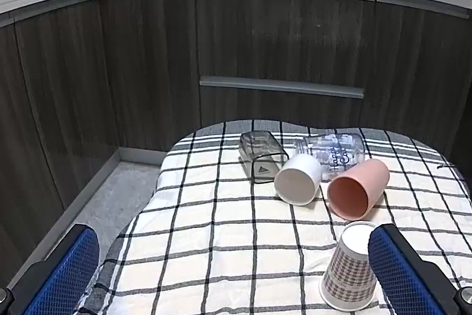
Which side of the pink cup located at x=354, y=191 would you tap to send it away from the middle of the picture, left or right? Format: JSON
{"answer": "left"}
To set a cup down as far from the pink cup located at x=354, y=191 as possible, which side of the image should it go on, left or right? Format: JSON
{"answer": "left"}
